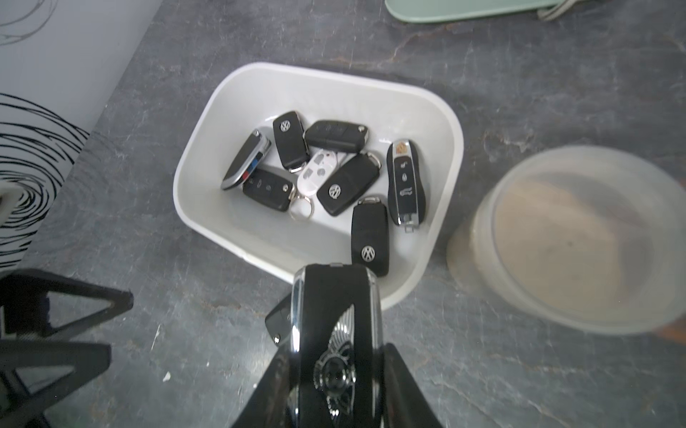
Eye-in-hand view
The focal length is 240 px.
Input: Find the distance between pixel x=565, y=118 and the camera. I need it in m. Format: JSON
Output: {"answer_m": 0.207}
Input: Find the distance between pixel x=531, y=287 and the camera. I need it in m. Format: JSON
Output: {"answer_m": 0.090}
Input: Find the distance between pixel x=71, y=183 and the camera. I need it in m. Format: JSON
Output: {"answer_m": 0.410}
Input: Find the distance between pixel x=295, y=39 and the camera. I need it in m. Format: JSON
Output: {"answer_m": 0.326}
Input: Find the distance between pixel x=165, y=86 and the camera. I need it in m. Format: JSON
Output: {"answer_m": 0.392}
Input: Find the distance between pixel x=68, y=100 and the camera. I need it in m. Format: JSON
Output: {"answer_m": 0.442}
